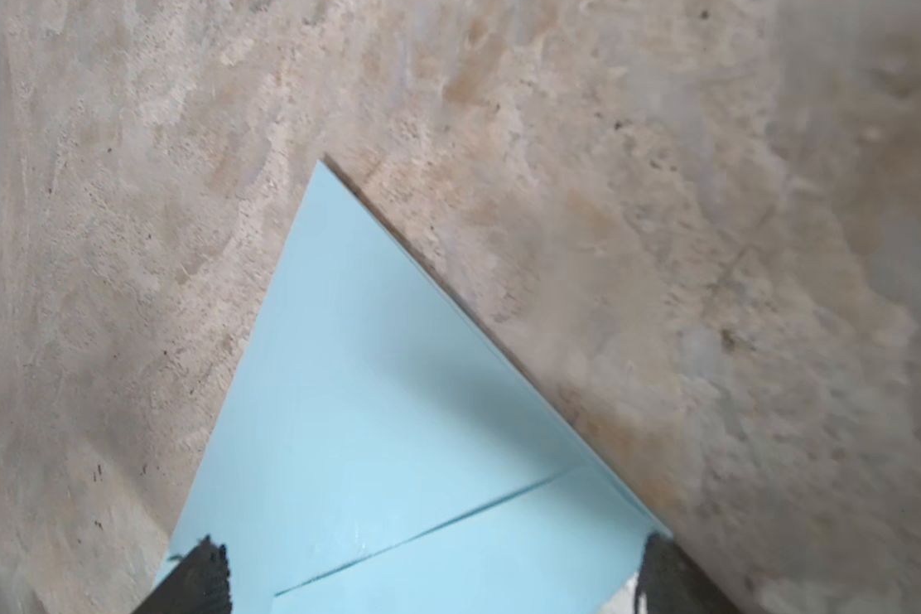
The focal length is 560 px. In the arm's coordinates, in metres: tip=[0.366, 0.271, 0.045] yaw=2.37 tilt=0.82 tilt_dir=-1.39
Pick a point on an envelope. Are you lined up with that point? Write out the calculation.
Envelope: at (431, 533)
Where the gripper would land if lowered vertically: (512, 519)
Gap right in the picture: about -0.021 m
Gap up in the picture: about -0.010 m
Picture right, in the arm's axes = (cos(yaw), sin(yaw)) = (cos(2.37), sin(2.37)) = (-0.717, 0.697)
Picture up, in the arm's axes = (-sin(yaw), cos(yaw)) = (-0.697, -0.717)
Move = gap right * picture right + gap up * picture up = -0.021 * (-0.717, 0.697) + (-0.010) * (-0.697, -0.717) = (0.022, -0.007) m
Goal = tip + move = (0.366, 0.271) + (0.022, -0.007) = (0.388, 0.264) m
Distance to move = sqrt(0.022^2 + (-0.007)^2) = 0.023 m
Lined up (within 0.02 m)? 0.023 >= 0.02, so no
